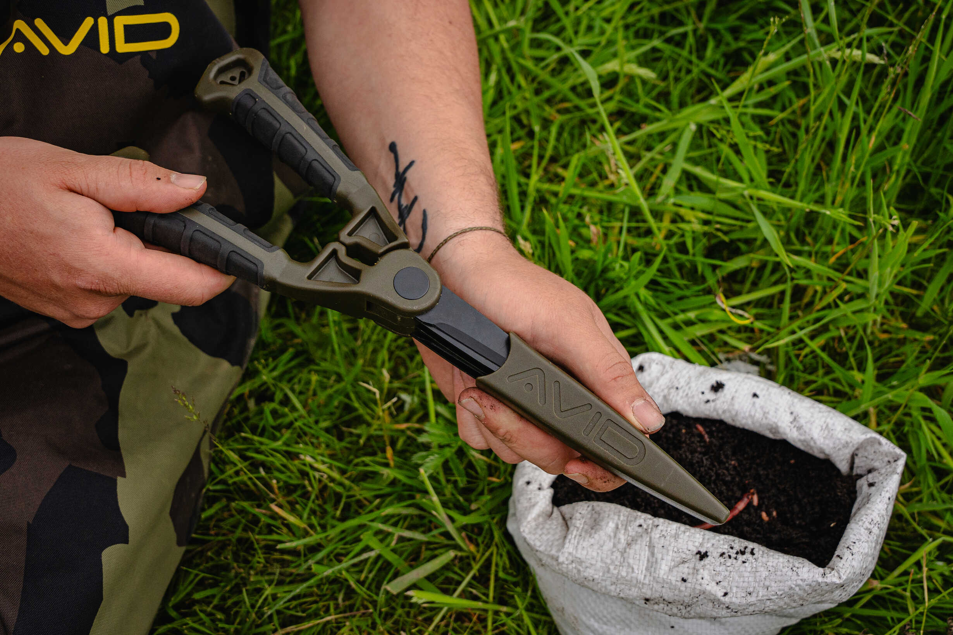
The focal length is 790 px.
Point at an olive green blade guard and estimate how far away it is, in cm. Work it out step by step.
Pixel: (595, 430)
Opposite edges: (503, 366), (724, 520)
Size in the image = sqrt((724 - 503)**2 + (520 - 366)**2) = 269 px
Physical size ~ 14.8 cm
Distance from the camera = focal length * physical size / size in the image = 790 * 14.8 / 269 = 43.5 cm
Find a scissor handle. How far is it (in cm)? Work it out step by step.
Pixel: (300, 146)
Opposite edges: (218, 58), (396, 248)
Size in the image = sqrt((396 - 218)**2 + (248 - 58)**2) = 260 px
Physical size ~ 15.5 cm
Distance from the camera = focal length * physical size / size in the image = 790 * 15.5 / 260 = 47.1 cm
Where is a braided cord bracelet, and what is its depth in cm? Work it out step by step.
Pixel: (458, 234)
Opposite edges: (427, 257), (501, 229)
Size in the image = sqrt((501 - 427)**2 + (257 - 229)**2) = 79 px
Physical size ~ 5.3 cm
Distance from the camera = focal length * physical size / size in the image = 790 * 5.3 / 79 = 53.0 cm
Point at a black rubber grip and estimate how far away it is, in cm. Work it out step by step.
Pixel: (198, 240)
Opposite edges: (114, 211), (263, 265)
Size in the image = sqrt((263 - 114)**2 + (265 - 211)**2) = 158 px
Physical size ~ 8.6 cm
Distance from the camera = focal length * physical size / size in the image = 790 * 8.6 / 158 = 43.0 cm
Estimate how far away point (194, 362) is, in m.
0.564
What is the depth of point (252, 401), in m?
0.637
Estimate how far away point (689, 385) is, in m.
0.546
